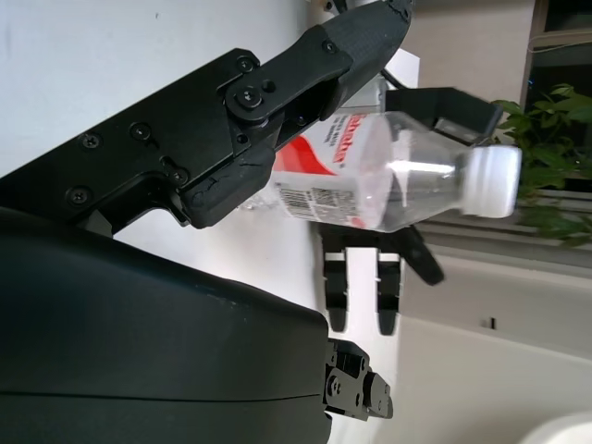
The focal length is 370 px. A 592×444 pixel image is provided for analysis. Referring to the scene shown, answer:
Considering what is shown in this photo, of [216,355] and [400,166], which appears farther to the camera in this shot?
[400,166]

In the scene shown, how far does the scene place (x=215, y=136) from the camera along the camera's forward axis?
0.250 feet

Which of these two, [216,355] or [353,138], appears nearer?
[216,355]

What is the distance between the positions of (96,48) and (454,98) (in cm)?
25.8

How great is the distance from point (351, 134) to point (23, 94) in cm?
14.3

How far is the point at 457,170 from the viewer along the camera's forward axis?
0.173 metres

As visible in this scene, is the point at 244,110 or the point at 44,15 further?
the point at 44,15

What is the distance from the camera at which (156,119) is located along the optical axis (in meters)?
0.073

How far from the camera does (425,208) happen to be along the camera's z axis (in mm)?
188

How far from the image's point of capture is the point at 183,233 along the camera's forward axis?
0.757 feet

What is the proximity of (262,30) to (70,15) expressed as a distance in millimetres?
137

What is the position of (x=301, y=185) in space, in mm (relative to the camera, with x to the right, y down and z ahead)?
(-1, -20, 196)

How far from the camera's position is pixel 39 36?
0.147m

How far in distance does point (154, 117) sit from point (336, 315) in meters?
0.383

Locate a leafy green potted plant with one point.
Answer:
(554, 149)

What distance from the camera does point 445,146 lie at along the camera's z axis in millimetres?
180

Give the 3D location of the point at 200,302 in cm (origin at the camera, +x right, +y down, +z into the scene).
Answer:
(-1.8, 1.4, 6.3)

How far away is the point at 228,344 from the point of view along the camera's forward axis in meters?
0.067
